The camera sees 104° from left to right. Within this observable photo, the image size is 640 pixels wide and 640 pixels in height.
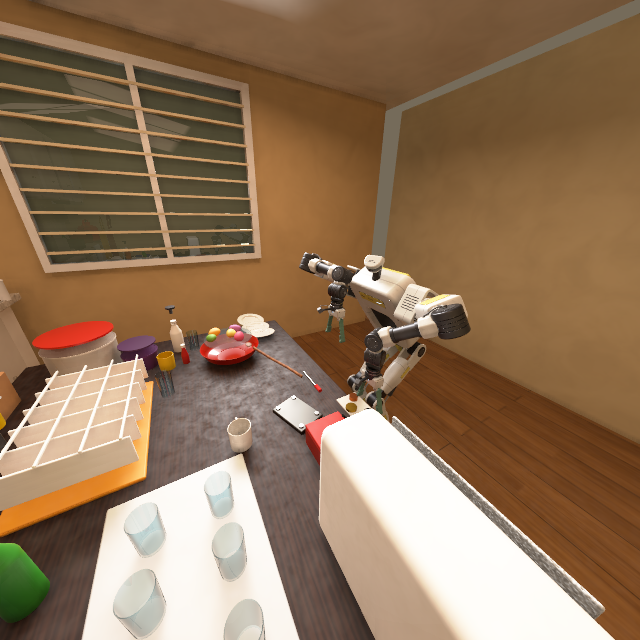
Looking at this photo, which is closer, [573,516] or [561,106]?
[573,516]

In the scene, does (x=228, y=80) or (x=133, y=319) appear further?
(x=133, y=319)

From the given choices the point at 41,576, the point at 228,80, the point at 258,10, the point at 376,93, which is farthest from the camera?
the point at 376,93

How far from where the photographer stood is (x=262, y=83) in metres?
2.290

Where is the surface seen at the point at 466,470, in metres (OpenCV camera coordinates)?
(1.021, 1.049, 1.721)

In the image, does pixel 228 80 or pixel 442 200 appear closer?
pixel 228 80

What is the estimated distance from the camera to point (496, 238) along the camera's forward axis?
8.356 feet

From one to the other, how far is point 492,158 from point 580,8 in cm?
97.7

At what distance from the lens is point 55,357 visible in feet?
4.124

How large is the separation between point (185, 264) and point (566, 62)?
3.624 meters

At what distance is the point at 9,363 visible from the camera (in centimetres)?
173.8

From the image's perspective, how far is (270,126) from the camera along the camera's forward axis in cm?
244.3

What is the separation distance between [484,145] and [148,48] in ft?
9.963

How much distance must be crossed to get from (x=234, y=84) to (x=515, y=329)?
11.546 ft

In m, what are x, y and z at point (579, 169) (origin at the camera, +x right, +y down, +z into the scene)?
(2.056, -1.192, 1.957)

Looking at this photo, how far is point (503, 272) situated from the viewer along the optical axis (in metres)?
2.548

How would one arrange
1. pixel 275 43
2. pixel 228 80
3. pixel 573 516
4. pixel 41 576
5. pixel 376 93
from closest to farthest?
pixel 41 576
pixel 573 516
pixel 275 43
pixel 228 80
pixel 376 93

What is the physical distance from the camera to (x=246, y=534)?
72.4 cm

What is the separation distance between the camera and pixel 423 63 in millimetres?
2131

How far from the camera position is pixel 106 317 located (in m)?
2.342

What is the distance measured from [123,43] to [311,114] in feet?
5.123

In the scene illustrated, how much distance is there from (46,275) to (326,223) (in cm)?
271.1

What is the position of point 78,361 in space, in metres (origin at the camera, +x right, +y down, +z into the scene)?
(-1.267, 0.218, 1.296)
